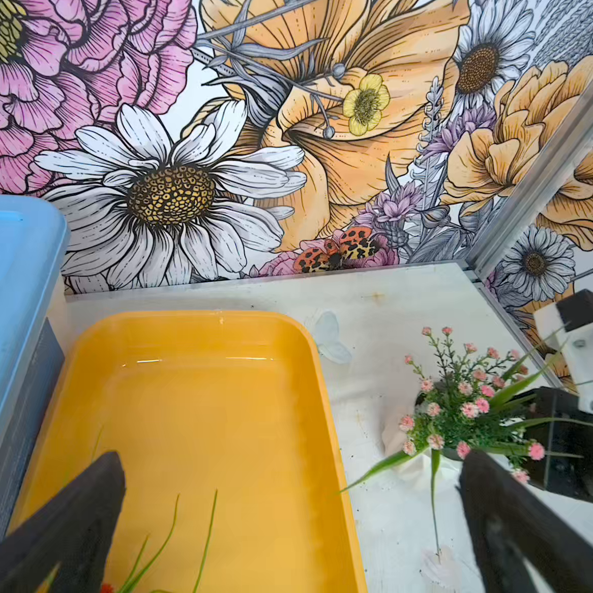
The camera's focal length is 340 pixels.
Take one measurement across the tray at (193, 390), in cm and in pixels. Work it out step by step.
Physical size ≈ 25.1 cm
Edge pixels: (33, 453), (339, 451)
Size in the image = √((339 - 33)² + (453 - 451)²) = 306 px
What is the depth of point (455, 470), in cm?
39.3
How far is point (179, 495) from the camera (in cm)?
32.9
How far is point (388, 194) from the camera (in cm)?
51.7
